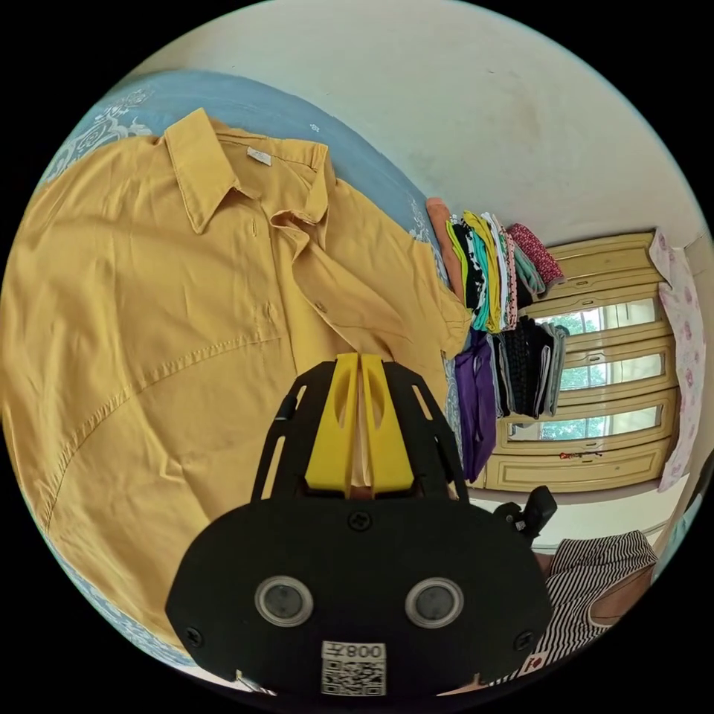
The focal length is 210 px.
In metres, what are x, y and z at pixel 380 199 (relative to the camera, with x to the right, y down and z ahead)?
(0.040, -0.313, 0.327)

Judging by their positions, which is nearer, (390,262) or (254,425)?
(254,425)

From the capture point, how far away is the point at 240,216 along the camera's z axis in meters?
0.145

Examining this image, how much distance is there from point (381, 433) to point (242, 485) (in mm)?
131

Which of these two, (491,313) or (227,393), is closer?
(227,393)

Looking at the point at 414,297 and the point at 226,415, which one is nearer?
the point at 226,415

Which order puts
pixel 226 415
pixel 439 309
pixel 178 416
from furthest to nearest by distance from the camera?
pixel 439 309
pixel 226 415
pixel 178 416

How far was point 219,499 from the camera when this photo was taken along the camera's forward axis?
0.115 metres

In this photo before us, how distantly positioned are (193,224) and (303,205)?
0.402ft

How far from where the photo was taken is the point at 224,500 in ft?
0.387

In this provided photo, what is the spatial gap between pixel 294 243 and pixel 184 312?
4.91 inches

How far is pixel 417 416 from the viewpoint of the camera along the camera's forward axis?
0.272 feet

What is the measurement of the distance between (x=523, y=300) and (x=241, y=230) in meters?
1.037

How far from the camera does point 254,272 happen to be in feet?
0.513

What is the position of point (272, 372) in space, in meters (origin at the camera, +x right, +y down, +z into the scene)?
(-0.071, 0.007, 0.162)

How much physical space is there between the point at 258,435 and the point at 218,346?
2.92 inches

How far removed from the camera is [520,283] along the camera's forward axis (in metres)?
0.706

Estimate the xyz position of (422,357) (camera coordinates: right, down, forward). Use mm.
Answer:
(101, -10, 322)

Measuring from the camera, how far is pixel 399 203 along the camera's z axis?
0.385 meters

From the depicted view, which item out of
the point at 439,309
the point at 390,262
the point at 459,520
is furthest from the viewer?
the point at 439,309

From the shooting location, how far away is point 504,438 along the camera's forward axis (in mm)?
1227

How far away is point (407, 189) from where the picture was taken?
0.446 meters

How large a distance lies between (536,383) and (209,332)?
96.9 cm
